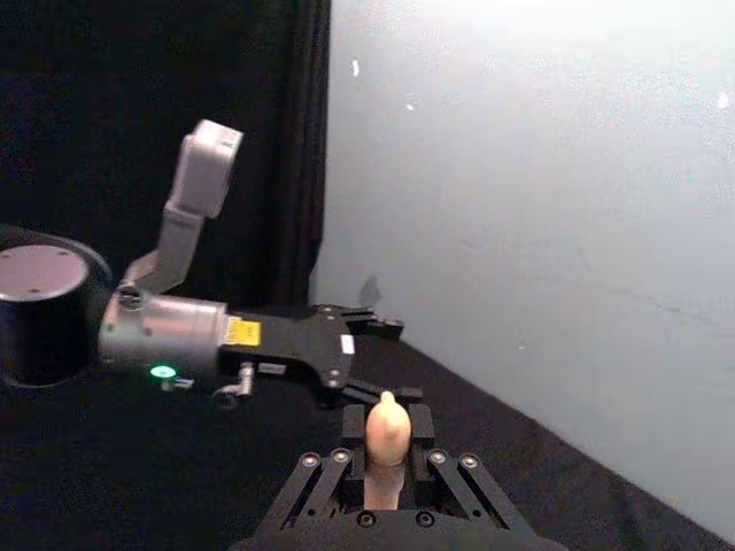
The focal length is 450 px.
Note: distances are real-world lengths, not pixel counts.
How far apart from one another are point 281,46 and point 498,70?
51.6 cm

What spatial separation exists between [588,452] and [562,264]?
0.674 ft

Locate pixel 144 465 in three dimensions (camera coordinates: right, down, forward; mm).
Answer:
(-200, 173, 407)

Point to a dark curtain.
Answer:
(300, 138)

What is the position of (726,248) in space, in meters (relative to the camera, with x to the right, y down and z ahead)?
(0.304, -0.023, 0.376)

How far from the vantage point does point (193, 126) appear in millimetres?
865

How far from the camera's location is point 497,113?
571mm

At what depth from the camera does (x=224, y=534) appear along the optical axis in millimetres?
342

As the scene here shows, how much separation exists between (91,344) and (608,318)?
1.514 ft

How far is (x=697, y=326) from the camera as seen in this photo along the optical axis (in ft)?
1.298

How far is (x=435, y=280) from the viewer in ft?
2.224

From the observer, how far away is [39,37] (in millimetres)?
734

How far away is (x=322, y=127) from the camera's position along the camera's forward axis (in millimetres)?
928

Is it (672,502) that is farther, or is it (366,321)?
(672,502)

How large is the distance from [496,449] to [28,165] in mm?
857

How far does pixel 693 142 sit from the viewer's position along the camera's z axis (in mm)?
394

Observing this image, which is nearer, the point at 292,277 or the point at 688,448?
the point at 688,448

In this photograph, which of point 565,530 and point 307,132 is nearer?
point 565,530
